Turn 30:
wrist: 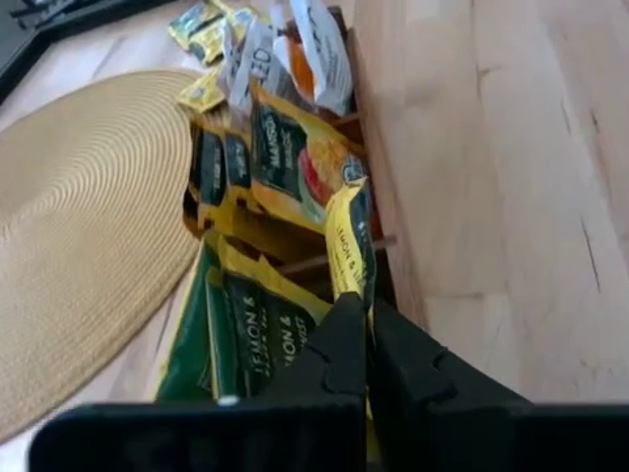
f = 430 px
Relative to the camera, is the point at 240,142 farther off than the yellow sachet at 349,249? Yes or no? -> yes
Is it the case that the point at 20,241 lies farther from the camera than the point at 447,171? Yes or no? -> yes
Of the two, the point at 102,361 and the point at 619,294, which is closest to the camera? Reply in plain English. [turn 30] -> Pretty sure it's the point at 619,294.
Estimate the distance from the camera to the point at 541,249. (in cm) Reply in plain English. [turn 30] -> Looks like 18.4 centimeters.
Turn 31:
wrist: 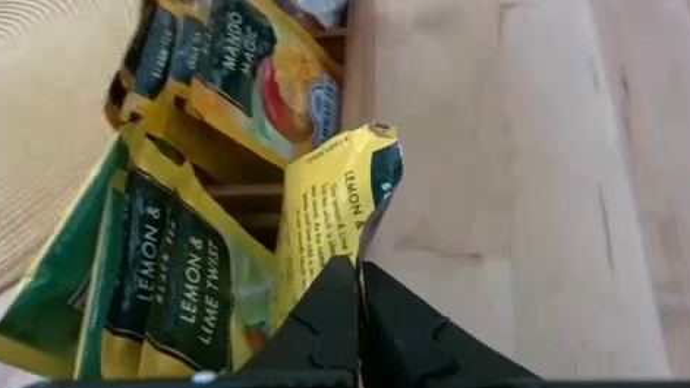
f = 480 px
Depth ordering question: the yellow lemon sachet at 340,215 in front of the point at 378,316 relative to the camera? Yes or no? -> no
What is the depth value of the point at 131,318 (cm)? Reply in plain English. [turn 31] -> The depth is 11.0 centimeters.
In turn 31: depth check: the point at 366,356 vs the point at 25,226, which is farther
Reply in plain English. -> the point at 25,226
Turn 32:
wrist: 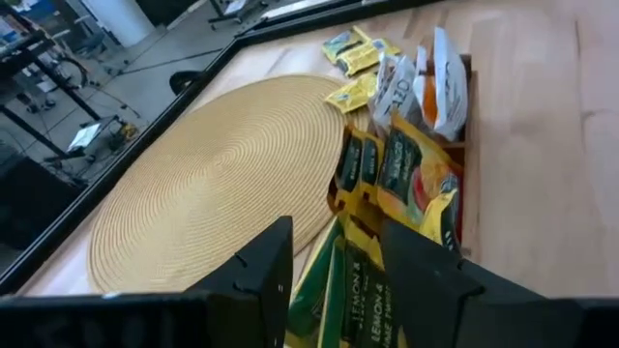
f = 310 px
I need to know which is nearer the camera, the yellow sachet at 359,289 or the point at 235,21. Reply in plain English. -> The yellow sachet at 359,289, by the look of it.
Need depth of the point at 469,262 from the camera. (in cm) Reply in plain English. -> Its depth is about 7.4 centimeters.
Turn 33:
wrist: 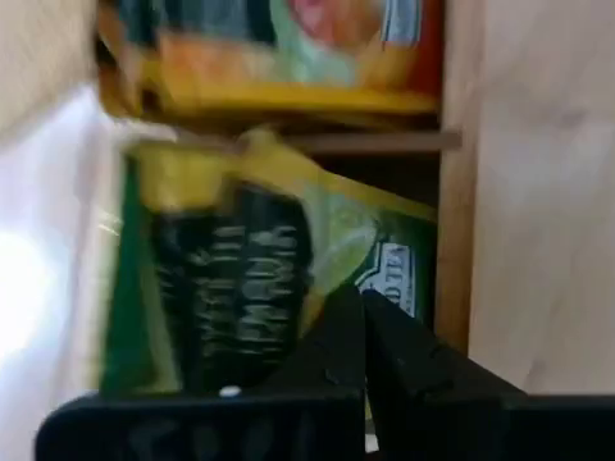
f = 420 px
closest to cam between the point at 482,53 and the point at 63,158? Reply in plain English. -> The point at 482,53, by the look of it.
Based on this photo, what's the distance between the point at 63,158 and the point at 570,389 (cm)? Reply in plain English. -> Around 22.0 centimeters, point to point.
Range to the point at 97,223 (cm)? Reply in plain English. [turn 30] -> Depth: 31.0 centimeters.
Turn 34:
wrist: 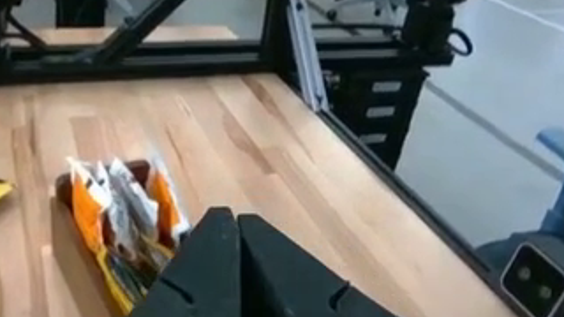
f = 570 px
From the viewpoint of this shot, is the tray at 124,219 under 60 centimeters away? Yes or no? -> yes
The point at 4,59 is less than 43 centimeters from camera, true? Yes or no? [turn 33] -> yes
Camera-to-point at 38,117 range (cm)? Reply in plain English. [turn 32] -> Close to 407.2 centimeters.
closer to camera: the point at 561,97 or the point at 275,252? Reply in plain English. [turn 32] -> The point at 275,252 sits closer.
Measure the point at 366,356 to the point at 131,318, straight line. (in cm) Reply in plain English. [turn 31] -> Roughly 5.9 centimeters in a straight line.
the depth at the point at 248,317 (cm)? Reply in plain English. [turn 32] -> Around 5.4 centimeters.
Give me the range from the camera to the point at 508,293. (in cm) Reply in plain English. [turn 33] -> 13.7 centimeters.
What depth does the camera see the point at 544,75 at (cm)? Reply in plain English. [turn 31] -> Roughly 23.3 centimeters from the viewpoint.
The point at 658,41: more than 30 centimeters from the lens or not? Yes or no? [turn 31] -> no
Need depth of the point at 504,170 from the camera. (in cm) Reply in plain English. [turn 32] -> Around 23.1 centimeters.
